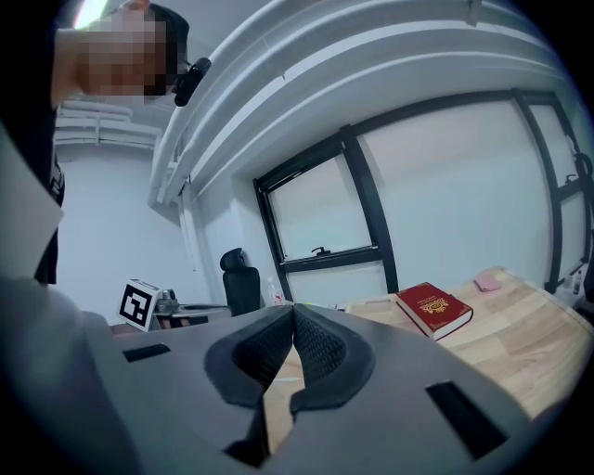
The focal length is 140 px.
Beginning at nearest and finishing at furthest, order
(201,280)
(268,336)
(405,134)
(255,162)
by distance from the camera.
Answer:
(268,336)
(405,134)
(255,162)
(201,280)

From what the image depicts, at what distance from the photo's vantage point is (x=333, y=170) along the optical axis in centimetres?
100.4

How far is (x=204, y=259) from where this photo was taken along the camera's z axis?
138.8 cm

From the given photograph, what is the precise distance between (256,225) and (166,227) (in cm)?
116.0

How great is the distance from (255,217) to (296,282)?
0.735 m

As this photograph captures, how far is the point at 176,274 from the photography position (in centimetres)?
125.6

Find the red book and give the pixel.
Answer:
(435, 309)

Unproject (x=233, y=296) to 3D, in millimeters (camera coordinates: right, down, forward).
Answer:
(-540, 550, 1120)

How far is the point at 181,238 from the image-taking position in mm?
1411

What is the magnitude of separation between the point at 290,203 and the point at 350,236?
0.592 m

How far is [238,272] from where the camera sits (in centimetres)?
110.7

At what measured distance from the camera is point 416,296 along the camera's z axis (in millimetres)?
427

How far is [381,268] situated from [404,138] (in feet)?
3.108

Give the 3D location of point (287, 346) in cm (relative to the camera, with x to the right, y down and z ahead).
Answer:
(-0.5, 8.2, 8.6)

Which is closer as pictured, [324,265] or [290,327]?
[290,327]

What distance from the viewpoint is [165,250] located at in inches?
48.65

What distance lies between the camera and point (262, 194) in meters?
1.324

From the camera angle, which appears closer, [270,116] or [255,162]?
[270,116]
